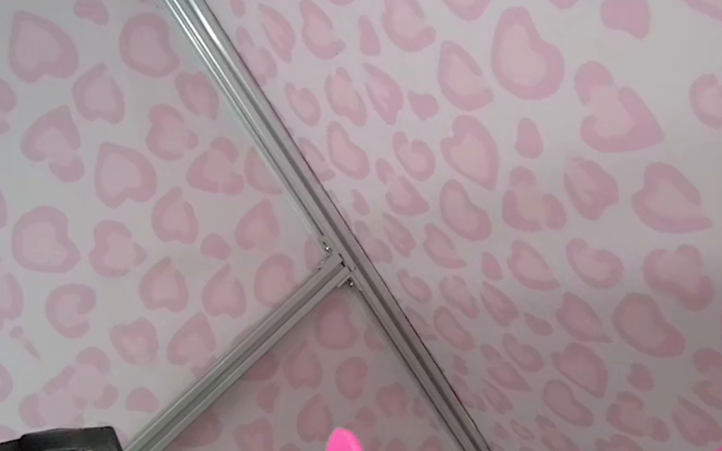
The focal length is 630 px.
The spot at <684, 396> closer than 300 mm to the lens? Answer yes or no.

no

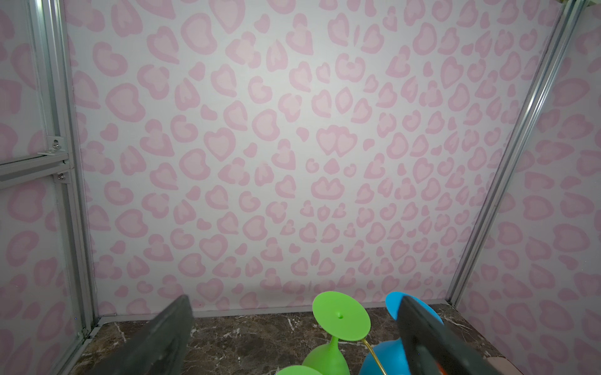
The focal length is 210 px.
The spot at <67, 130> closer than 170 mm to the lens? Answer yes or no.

no

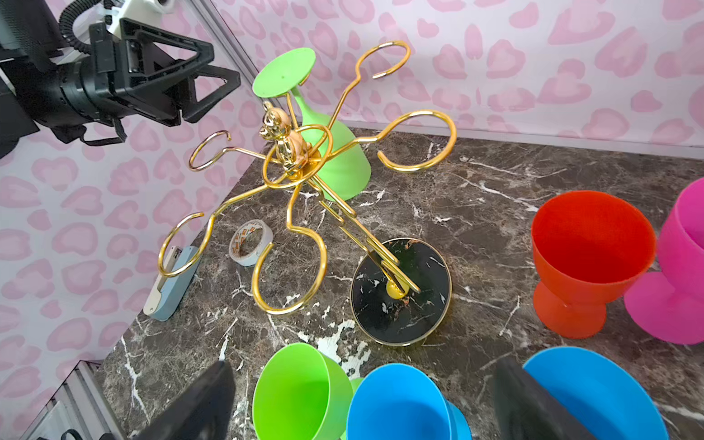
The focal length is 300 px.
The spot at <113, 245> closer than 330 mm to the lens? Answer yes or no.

no

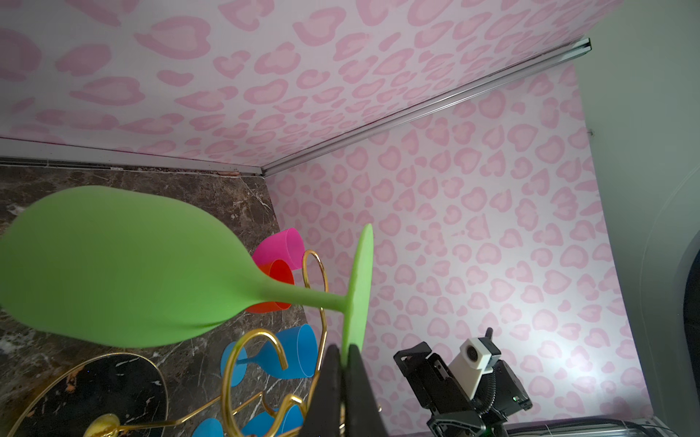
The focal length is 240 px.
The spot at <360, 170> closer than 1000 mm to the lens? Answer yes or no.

yes

